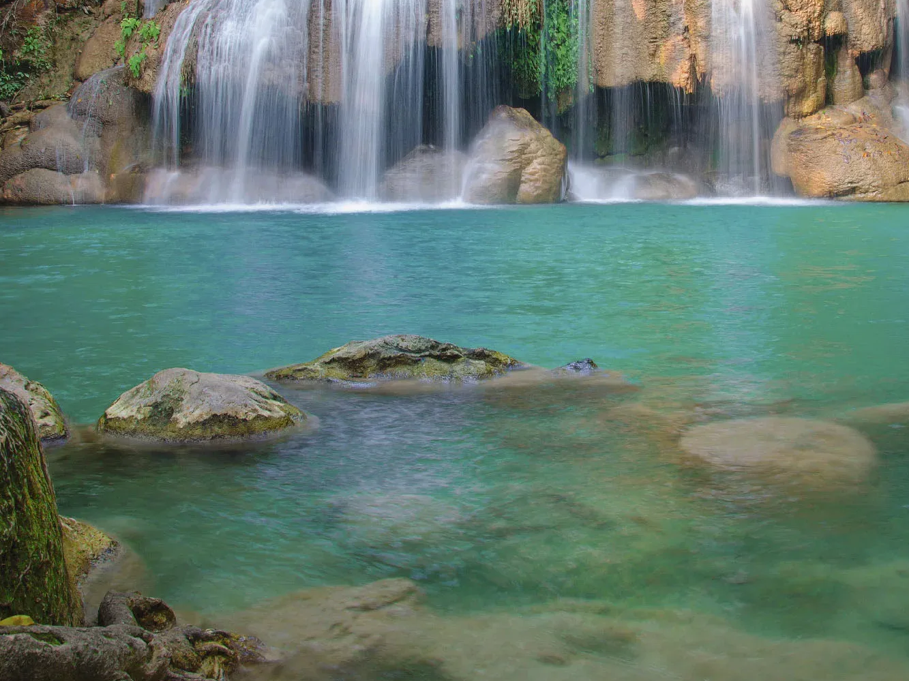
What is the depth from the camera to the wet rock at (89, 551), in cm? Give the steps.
Opposite edges: (76, 519), (76, 586)
Real size across the view ≈ 20.1 cm
Size in the image = 586 − 519 = 67 px
Focal length ≈ 1010 px
Distance = focal length × real size / size in the image = 1010 × 20.1 / 67 = 303.0 cm
